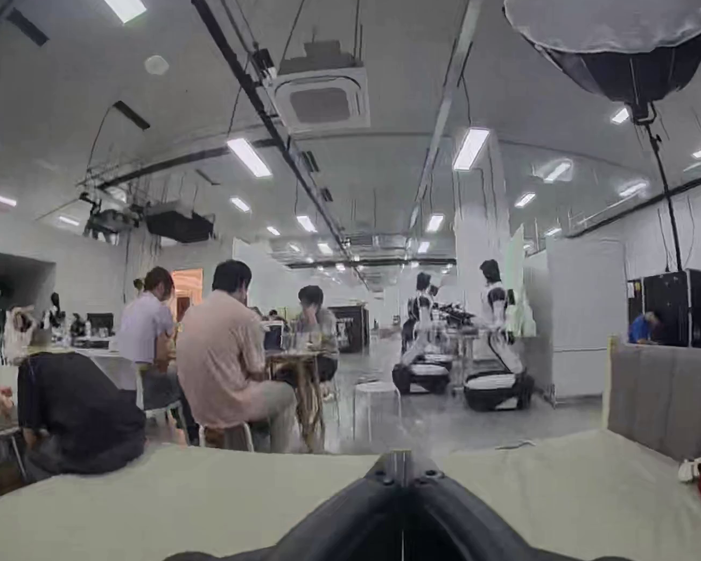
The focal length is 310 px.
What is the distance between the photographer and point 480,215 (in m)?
5.823

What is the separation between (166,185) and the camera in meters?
6.602

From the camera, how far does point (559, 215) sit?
6448 mm

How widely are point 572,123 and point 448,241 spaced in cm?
420.5

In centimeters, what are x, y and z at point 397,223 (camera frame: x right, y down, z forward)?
(130.0, -163.0, 857.8)

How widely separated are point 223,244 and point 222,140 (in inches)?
91.64

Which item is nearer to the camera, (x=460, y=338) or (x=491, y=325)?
(x=491, y=325)

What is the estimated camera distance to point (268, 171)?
4.746 meters

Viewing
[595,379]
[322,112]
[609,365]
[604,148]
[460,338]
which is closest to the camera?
[609,365]

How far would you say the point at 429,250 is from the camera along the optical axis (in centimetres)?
774.7

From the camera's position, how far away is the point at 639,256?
5011mm

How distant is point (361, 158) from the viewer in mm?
6940

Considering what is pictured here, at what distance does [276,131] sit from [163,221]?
370.9 centimetres

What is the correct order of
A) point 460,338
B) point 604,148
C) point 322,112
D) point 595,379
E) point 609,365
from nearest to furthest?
point 609,365
point 595,379
point 322,112
point 460,338
point 604,148

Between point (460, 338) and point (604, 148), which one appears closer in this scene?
point (460, 338)

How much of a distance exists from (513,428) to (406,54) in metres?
5.152

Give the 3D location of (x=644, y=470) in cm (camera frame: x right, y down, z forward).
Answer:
(79.4, 50.2, 44.8)

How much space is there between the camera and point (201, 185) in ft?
22.772

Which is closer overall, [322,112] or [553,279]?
[553,279]

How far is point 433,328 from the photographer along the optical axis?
11.998 ft

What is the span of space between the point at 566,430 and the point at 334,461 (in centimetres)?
206.2

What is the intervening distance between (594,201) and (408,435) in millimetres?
7752

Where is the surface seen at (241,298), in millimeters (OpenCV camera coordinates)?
(-578, 82, 1570)
